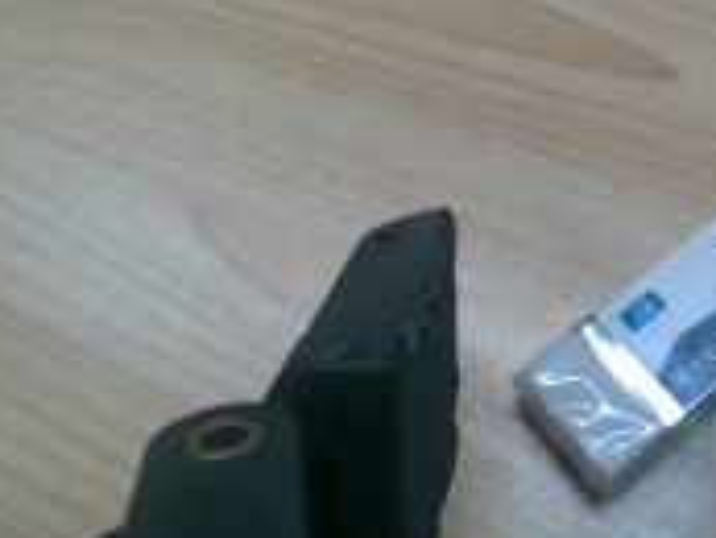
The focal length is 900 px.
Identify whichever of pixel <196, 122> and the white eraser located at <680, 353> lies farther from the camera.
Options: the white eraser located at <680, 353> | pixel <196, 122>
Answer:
pixel <196, 122>
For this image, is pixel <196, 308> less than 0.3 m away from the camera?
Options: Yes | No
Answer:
Yes
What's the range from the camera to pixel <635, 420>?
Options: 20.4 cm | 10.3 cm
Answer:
10.3 cm
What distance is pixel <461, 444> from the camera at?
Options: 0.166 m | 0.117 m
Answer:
0.117 m
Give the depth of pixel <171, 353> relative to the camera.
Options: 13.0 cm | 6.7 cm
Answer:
13.0 cm
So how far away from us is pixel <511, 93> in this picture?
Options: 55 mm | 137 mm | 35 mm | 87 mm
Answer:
137 mm
